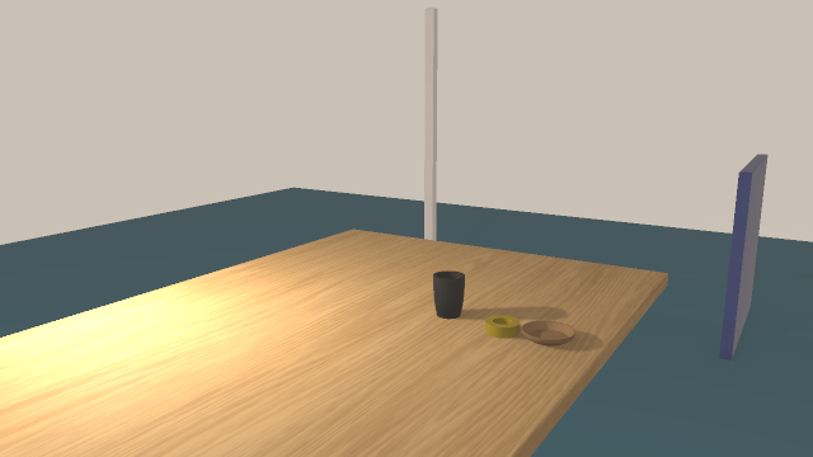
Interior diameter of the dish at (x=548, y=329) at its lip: 8.3 cm
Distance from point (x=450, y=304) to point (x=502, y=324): 9.9 cm
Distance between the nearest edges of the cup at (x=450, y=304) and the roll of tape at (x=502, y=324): 6.4 cm
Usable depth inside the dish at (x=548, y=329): 1.3 cm
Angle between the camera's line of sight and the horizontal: 12 degrees
